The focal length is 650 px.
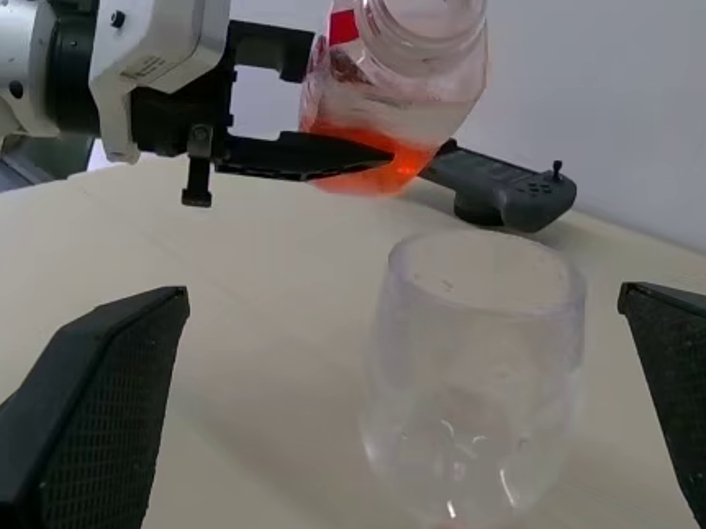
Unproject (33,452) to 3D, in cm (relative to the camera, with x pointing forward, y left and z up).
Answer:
(6.0, 3.0, -1.8)

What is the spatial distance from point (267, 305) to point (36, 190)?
0.362 metres

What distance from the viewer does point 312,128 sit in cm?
26.6

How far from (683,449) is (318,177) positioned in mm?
200

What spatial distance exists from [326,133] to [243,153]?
35 mm

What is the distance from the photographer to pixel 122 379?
7.6 cm

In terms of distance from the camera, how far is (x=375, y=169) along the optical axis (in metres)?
0.279

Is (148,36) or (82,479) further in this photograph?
(148,36)

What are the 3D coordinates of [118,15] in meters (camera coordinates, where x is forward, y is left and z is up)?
(0.208, 0.078, 0.083)

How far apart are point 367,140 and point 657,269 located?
0.422 m

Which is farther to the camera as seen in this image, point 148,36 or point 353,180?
point 353,180

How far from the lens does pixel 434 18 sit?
0.217 metres

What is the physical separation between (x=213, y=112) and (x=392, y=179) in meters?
0.087

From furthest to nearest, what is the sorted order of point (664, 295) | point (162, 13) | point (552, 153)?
point (552, 153)
point (162, 13)
point (664, 295)

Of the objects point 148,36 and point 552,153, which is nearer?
point 148,36

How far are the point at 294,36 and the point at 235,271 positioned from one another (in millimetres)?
298

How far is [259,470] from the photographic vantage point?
0.340 metres

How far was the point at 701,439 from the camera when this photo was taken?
0.271ft

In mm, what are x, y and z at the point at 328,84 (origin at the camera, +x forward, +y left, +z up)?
(239, 9, 68)

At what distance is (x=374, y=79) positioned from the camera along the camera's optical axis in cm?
23.0

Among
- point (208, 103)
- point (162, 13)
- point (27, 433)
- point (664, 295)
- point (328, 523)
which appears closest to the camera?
point (27, 433)

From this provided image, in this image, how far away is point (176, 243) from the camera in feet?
1.912

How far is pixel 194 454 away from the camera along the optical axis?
34.9 cm
